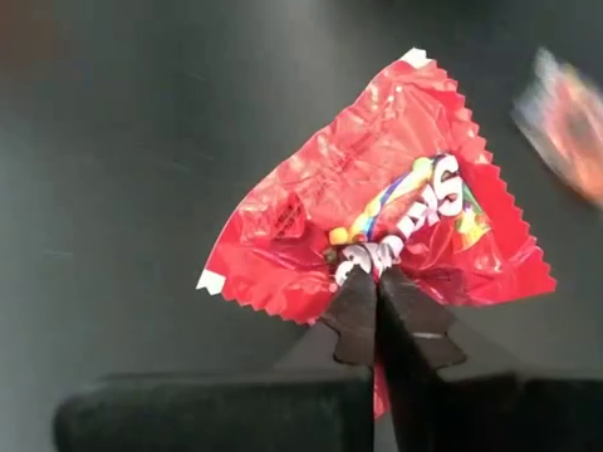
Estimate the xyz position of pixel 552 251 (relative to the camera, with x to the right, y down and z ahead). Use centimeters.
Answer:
(10.9, 1.1, 17.0)

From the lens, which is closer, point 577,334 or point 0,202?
point 577,334

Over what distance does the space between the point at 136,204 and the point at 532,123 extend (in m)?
0.183

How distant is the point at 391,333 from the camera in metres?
0.083

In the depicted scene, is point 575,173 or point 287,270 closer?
point 287,270

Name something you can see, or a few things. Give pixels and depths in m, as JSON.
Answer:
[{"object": "red wrapped candy", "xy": [364, 215], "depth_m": 0.109}]

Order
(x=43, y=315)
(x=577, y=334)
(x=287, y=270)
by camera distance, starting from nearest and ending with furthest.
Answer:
(x=287, y=270)
(x=577, y=334)
(x=43, y=315)

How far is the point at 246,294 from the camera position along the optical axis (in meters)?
0.114

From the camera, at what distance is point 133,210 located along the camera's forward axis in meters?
0.188

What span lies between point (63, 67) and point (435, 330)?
0.213m

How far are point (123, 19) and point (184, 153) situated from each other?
7.7 centimetres

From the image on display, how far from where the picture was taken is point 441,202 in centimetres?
11.1

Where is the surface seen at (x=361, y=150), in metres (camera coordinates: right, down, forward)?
(0.017, -0.021, 0.112)

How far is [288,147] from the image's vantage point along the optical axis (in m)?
0.187

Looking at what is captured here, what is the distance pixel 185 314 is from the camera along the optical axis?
0.179 meters

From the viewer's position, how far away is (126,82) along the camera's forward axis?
0.654 feet

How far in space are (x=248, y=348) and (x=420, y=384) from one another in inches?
4.64

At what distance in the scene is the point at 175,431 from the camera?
37mm
